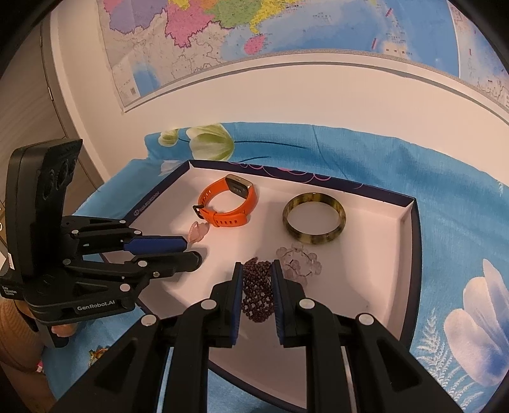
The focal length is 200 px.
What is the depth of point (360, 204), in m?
0.175
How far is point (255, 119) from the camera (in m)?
0.291
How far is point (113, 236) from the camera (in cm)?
14.0
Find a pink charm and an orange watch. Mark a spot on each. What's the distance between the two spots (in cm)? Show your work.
Pink charm: at (198, 231), depth ≈ 19.6 cm
Orange watch: at (241, 187), depth ≈ 21.5 cm
Difference across the image ≈ 6.4 cm
Depth difference = 21.5 - 19.6 = 1.9 cm
Distance = √(difference across the image² + depth difference²) = √(6.4² + 1.9²) = 6.7 cm
